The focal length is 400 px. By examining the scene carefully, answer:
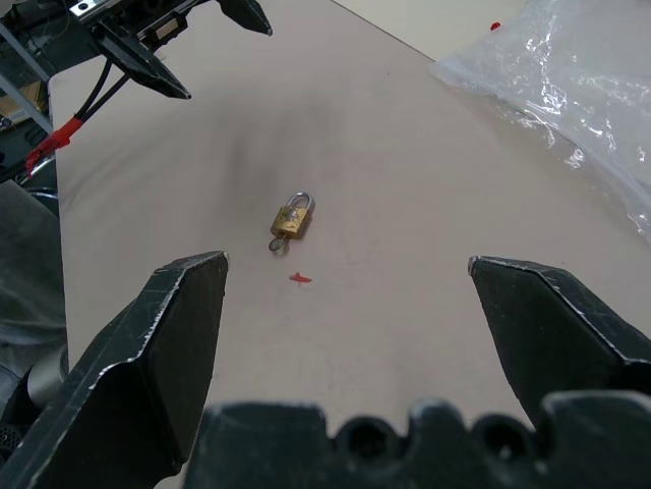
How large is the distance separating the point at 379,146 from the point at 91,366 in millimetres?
293

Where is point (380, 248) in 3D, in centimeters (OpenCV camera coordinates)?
(3.9, 0.4, 26.4)

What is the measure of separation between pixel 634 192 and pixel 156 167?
37.1 cm

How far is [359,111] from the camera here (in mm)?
356

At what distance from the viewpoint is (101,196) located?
37.4 centimetres

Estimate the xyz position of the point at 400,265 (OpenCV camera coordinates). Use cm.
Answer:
(5.0, 1.5, 25.3)

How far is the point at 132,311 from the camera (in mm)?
64

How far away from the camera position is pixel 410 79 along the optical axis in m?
0.366

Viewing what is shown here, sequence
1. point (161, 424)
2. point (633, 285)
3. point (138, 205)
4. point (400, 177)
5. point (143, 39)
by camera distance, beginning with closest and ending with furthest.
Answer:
point (161, 424) → point (633, 285) → point (143, 39) → point (400, 177) → point (138, 205)

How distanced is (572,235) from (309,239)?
16.3 cm

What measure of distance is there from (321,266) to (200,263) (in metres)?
0.187

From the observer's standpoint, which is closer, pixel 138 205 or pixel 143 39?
pixel 143 39

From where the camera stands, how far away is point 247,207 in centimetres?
31.8

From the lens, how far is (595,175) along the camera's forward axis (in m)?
0.250

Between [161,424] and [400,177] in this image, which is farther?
[400,177]

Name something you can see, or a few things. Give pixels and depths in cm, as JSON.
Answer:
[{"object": "padlock", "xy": [292, 217], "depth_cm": 29.0}]

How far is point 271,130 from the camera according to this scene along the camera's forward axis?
0.371m

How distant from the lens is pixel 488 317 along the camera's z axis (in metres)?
0.095
